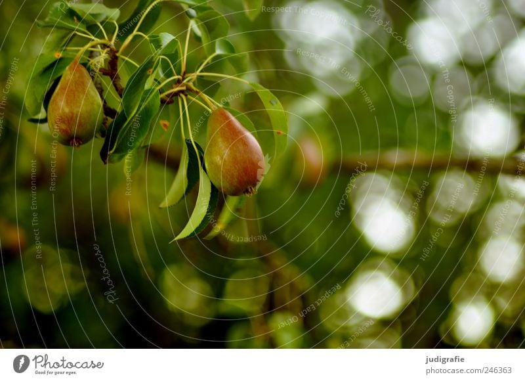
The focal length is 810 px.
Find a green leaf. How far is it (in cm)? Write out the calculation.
Position in the image: (199, 207)
Opposite edges: (188, 236), (209, 178)
Size in pixels = sqrt((209 - 188)**2 + (236 - 178)**2) = 62 px
Physical size ~ 5.6 cm
Depth = focal length * physical size / size in pixels = 810 * 5.6 / 62 = 73.2 cm
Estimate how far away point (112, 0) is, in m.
1.112
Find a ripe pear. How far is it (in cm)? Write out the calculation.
Position in the image: (75, 107)
Opposite edges: (72, 145), (77, 60)
Size in pixels = sqrt((77 - 72)**2 + (145 - 60)**2) = 85 px
Physical size ~ 7.7 cm
Depth = focal length * physical size / size in pixels = 810 * 7.7 / 85 = 73.4 cm
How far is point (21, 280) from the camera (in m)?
1.063
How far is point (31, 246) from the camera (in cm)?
107.4
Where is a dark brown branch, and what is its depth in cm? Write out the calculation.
Position in the image: (113, 71)
Opposite edges: (109, 46), (119, 96)
Size in pixels = sqrt((119 - 109)**2 + (96 - 46)**2) = 51 px
Physical size ~ 4.7 cm
Depth = focal length * physical size / size in pixels = 810 * 4.7 / 51 = 74.6 cm
